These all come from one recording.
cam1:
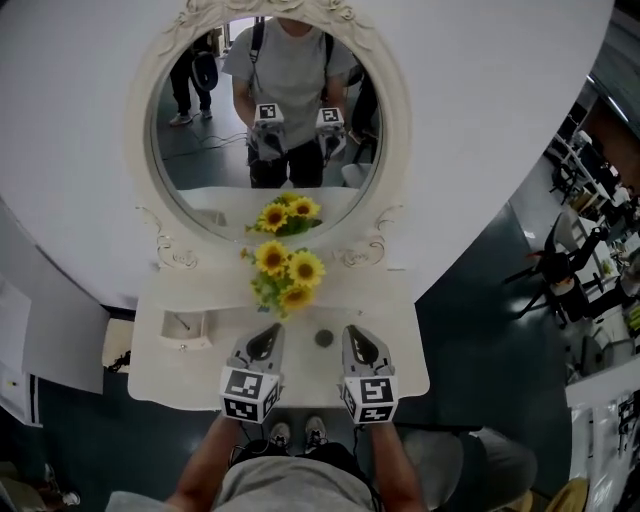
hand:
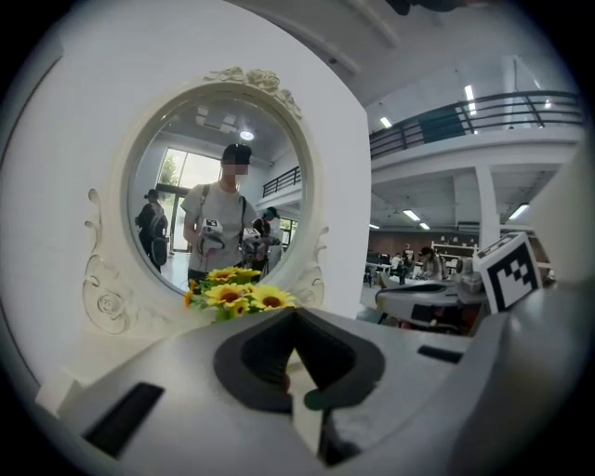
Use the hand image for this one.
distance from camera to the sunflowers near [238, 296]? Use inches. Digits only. 10.0
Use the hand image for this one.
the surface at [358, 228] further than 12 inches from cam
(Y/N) Y
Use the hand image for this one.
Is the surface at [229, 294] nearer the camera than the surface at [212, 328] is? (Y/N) N
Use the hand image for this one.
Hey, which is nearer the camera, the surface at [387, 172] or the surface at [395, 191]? surface at [387, 172]
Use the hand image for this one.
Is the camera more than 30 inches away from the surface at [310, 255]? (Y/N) N
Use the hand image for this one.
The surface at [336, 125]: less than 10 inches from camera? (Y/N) N
